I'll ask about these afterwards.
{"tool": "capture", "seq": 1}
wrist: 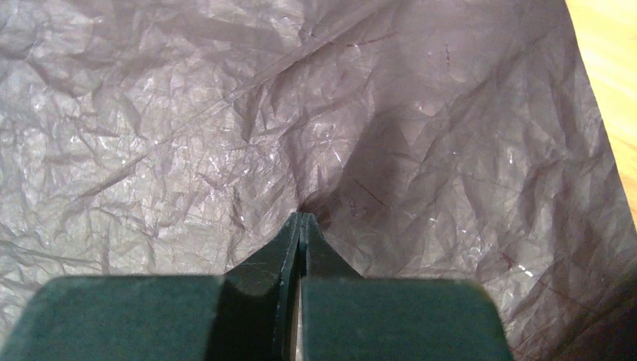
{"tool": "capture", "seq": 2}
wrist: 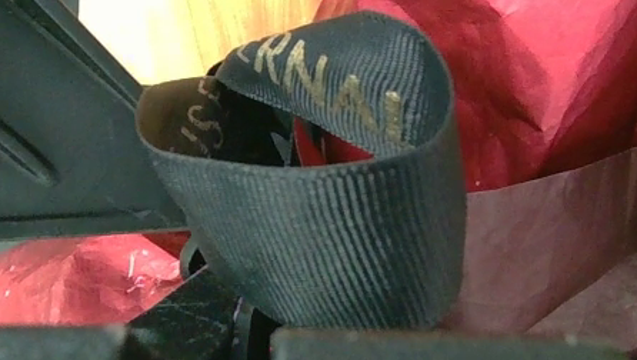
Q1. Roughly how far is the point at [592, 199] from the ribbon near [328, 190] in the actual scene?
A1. 62mm

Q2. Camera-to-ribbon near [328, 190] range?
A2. 67mm

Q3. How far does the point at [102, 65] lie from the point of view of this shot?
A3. 108mm

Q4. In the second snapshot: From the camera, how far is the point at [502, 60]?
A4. 107mm

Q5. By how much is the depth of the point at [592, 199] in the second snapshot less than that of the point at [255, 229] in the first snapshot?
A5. 38mm

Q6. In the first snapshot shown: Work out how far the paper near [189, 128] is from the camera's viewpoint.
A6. 142mm

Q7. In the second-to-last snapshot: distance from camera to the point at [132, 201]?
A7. 151mm

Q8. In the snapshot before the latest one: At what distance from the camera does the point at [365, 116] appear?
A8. 133mm

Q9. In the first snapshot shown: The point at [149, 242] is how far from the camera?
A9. 153mm

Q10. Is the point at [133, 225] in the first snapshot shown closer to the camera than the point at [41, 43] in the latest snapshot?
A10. No

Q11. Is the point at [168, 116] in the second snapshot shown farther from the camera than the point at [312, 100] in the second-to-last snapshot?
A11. No

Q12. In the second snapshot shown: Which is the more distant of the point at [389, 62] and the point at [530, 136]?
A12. The point at [530, 136]

